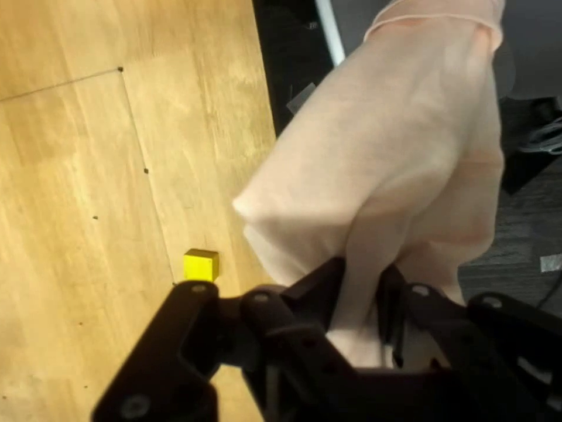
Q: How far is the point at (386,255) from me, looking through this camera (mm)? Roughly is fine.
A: 150
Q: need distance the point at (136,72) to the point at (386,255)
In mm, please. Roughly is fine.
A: 354
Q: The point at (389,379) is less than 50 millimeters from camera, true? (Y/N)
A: N
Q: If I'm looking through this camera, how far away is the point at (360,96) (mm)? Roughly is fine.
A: 156
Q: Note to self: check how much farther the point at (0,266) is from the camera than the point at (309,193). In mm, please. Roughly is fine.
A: 390
